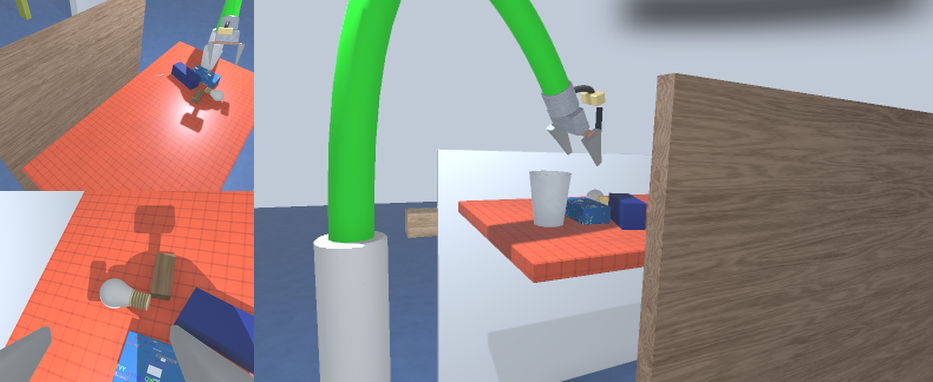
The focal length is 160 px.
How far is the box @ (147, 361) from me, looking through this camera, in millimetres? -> 191 millimetres
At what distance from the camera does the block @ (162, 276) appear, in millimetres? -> 240 millimetres
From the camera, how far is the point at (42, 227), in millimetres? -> 585 millimetres
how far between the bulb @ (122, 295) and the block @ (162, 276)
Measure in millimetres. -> 69 millimetres
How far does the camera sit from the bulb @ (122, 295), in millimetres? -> 224 millimetres
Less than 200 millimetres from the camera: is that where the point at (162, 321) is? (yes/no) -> no
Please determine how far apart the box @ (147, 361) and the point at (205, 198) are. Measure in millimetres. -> 322 millimetres
